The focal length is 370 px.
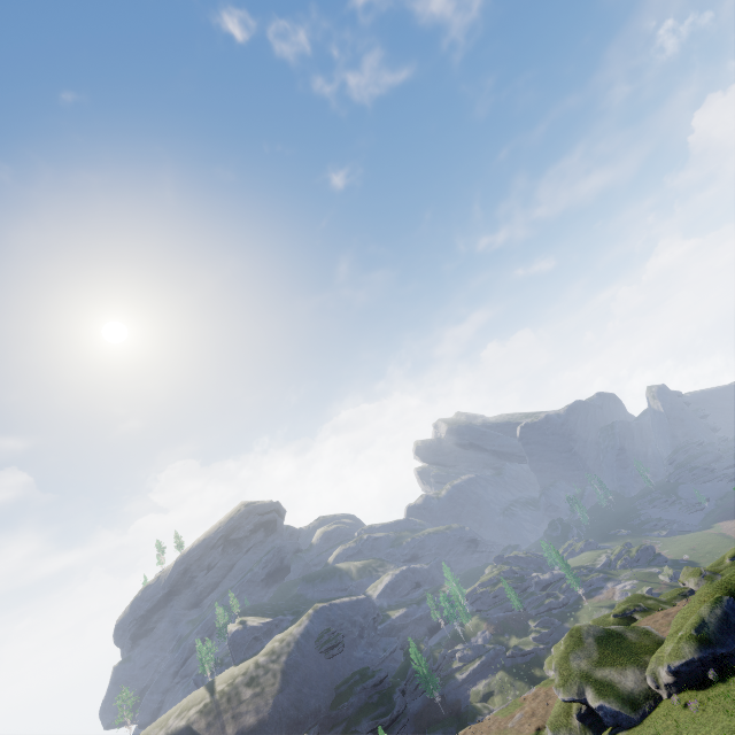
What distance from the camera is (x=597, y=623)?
1890 inches

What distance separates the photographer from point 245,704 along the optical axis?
78.3 m

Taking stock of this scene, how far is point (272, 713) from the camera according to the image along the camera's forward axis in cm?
7606

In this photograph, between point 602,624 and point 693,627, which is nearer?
point 693,627

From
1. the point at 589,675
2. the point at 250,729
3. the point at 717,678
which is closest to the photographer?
the point at 717,678

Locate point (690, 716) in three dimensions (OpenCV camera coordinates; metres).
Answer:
(20.04, 21.61, 22.78)

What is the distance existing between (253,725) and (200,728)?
1118 cm

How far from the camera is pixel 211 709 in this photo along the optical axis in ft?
258

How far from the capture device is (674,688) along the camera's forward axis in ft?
82.3

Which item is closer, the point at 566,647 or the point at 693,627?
the point at 693,627

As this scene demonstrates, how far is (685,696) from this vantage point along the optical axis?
24.3 m

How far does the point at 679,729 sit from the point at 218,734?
286ft

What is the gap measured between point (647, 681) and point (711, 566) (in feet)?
129

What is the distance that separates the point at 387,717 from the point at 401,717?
442 cm

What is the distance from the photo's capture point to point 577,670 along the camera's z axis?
96.5ft

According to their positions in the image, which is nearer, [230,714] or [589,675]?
[589,675]

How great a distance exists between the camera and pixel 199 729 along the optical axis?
246 ft

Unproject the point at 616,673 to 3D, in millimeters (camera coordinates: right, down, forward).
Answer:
(18944, 23319, 28000)

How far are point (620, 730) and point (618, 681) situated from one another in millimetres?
2830

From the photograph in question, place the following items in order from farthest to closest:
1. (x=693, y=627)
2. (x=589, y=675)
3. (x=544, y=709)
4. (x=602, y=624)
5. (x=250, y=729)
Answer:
(x=250, y=729) > (x=602, y=624) > (x=544, y=709) > (x=589, y=675) > (x=693, y=627)

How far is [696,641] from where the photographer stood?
2491 centimetres

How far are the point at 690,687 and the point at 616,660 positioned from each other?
16.5 ft

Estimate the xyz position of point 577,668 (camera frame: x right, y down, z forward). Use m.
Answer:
(16.82, 24.19, 29.48)
